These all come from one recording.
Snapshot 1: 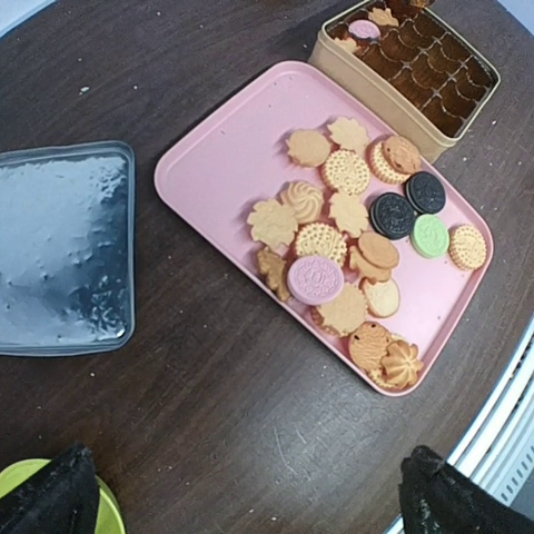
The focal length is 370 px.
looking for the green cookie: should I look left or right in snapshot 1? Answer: right
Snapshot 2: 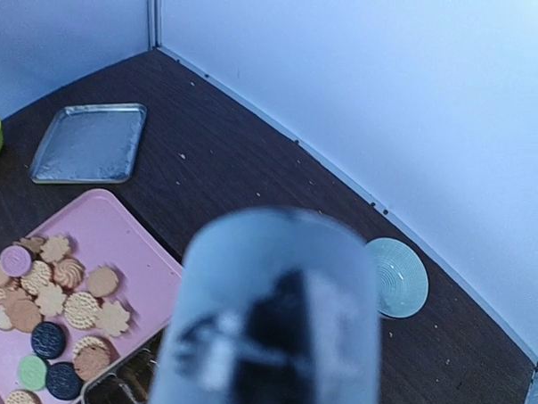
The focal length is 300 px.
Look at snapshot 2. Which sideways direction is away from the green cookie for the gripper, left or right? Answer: right
